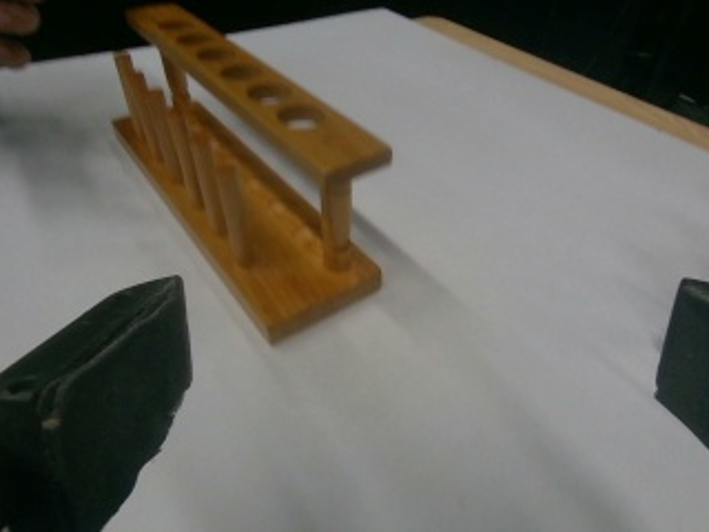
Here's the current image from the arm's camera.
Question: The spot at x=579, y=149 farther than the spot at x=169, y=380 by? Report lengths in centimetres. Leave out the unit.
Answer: 30.3

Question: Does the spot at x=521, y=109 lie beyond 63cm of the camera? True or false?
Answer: false

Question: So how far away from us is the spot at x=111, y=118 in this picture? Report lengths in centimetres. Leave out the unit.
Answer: 39.6

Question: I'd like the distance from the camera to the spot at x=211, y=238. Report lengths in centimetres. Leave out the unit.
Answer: 26.6

